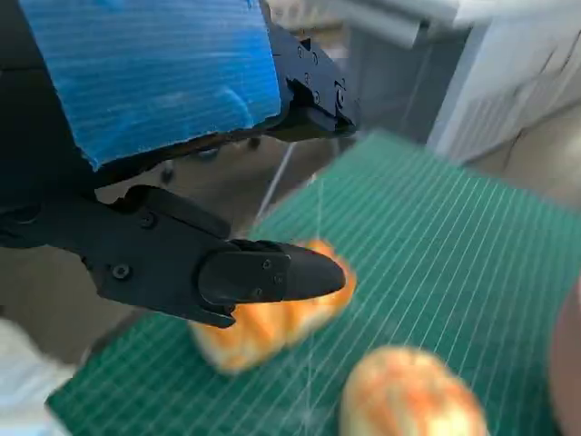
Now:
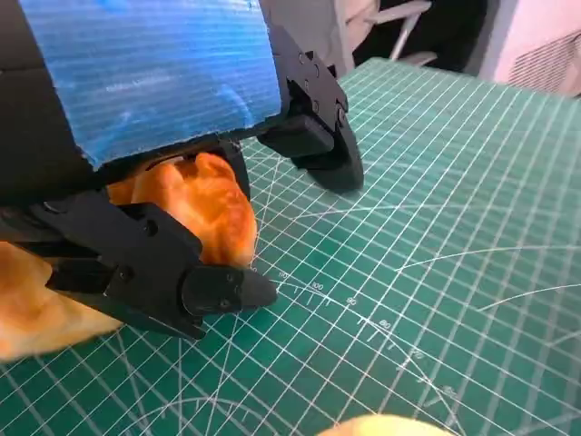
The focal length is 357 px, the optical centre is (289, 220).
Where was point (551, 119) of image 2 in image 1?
[482, 204]
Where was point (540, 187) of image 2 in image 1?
[471, 255]
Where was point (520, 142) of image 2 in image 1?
[462, 221]
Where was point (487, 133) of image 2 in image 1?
[443, 212]
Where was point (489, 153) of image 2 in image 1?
[444, 228]
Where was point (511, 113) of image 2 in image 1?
[458, 197]
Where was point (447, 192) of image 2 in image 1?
[418, 255]
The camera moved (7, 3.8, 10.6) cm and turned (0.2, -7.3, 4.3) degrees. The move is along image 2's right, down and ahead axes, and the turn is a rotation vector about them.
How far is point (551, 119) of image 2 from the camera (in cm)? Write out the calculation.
Same point in image 1: (482, 204)
Lens distortion: small
With the camera's turn undone = (482, 204) rotated by (-0.2, 7.3, -4.3) degrees = (543, 187)
Shift in y = 187 - 119 = 68 px
Pixels from centre = 187 - 220 = -33 px
Depth = (focal length · move down - pixels from centre · move ahead) / shift = (357 · 3.8 - (-33) · 10.6) / 68 = (1356.6 - (-349.8)) / 68 = 1706.4 / 68 = 25.1 cm
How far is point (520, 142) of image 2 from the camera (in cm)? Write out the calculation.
Same point in image 1: (462, 221)
Lens distortion: small
With the camera's turn undone = (462, 221) rotated by (-0.2, 7.3, -4.3) degrees = (522, 207)
Shift in y = 207 - 142 = 65 px
Pixels from centre = 207 - 220 = -13 px
Depth = (focal length · move down - pixels from centre · move ahead) / shift = (357 · 3.8 - (-13) · 10.6) / 65 = (1356.6 - (-137.8)) / 65 = 1494.4 / 65 = 23.0 cm
